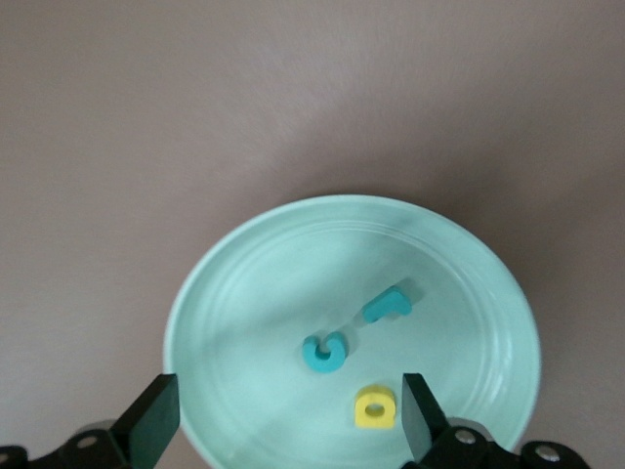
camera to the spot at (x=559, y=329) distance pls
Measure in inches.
8.4 in
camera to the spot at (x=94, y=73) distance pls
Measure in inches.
7.7 in
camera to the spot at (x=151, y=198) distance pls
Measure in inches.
8.3 in
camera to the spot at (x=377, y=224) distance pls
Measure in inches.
7.6 in
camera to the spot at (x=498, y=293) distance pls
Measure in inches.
7.5 in
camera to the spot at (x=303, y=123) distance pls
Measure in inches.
7.7 in
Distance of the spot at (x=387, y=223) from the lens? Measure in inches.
7.5 in
